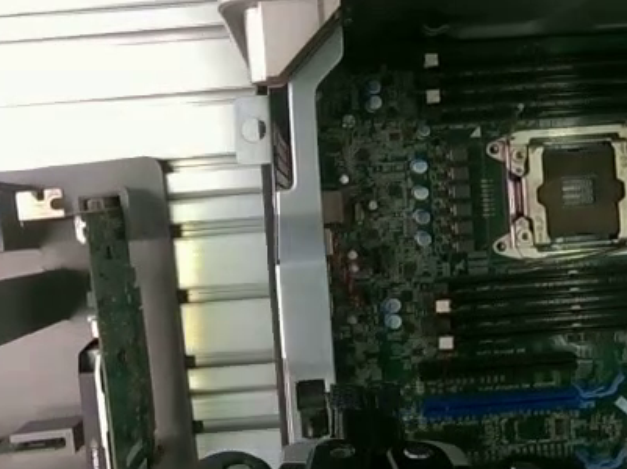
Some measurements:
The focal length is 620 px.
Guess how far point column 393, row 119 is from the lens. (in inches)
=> Approximately 13.8 inches.
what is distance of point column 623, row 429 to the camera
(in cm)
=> Approximately 35.6 centimeters.
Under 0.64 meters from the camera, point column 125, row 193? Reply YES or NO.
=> YES.
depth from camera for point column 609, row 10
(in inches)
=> Approximately 12.2 inches.
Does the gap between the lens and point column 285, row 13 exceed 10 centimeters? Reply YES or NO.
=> YES.
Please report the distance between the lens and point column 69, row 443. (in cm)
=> Approximately 35.1 centimeters.
